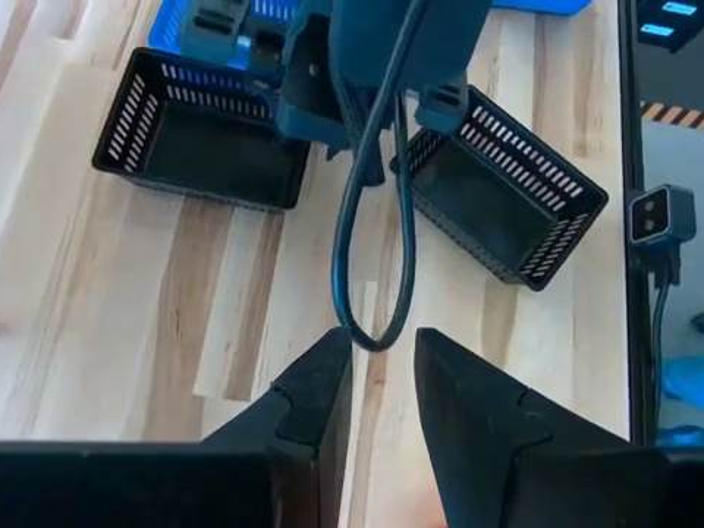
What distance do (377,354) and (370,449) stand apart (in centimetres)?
7.6

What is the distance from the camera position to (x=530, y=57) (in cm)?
50.1

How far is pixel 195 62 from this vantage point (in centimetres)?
38.7

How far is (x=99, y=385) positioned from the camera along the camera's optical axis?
36.3cm

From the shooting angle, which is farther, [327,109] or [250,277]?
[250,277]

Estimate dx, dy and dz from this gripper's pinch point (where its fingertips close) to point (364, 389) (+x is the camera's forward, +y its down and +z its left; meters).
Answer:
(0.279, 0.083, -0.001)

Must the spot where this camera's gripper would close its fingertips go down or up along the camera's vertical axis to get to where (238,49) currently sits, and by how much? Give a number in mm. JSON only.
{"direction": "up", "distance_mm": 144}

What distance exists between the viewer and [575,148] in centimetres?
47.7

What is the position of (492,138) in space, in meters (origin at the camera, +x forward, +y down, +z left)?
(0.431, -0.114, -0.127)

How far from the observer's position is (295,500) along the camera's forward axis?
40 mm

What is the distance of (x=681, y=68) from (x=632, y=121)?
1527 mm

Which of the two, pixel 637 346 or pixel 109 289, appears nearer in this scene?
pixel 109 289

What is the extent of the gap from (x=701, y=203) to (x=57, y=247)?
71.02 inches

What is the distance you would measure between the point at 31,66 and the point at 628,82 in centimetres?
59.3

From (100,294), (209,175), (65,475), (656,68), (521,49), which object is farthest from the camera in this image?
(656,68)

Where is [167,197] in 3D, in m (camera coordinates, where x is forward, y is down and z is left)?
(0.410, -0.058, 0.159)

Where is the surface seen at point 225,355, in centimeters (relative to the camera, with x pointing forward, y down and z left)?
(38.1, 7.4, 10.2)

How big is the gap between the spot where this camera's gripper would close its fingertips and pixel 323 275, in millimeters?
302

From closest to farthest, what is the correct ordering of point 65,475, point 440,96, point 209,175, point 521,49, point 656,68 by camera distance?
point 65,475 → point 440,96 → point 209,175 → point 521,49 → point 656,68

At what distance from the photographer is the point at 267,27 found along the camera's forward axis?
281 millimetres

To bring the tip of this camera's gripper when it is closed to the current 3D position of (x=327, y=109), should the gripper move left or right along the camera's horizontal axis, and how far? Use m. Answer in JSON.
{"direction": "left", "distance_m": 0.023}

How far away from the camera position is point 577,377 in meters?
0.413

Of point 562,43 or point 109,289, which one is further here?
point 562,43

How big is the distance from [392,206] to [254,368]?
0.612 feet

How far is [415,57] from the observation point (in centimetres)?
19.4

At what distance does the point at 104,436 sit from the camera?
1.162ft

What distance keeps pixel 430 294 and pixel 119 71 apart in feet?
1.151
